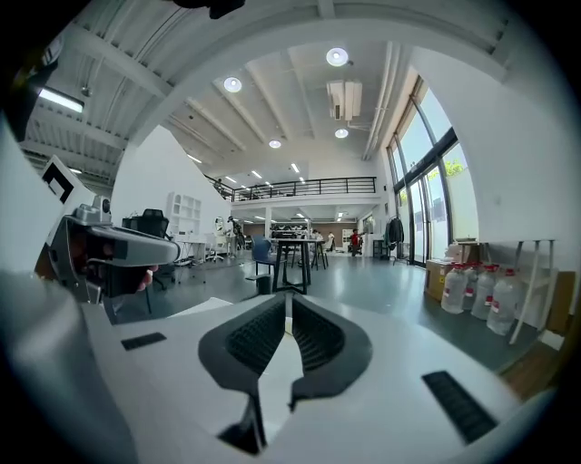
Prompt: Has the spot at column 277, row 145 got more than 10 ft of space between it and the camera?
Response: yes

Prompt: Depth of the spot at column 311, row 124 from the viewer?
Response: Maybe 16.7 ft.

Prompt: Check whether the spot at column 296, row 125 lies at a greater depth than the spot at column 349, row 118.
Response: yes

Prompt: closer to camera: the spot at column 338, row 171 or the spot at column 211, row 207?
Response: Pretty sure it's the spot at column 211, row 207.

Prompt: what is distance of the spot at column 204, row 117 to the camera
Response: Depth: 14.7 ft.

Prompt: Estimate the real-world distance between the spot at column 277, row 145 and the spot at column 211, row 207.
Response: roughly 12.2 ft

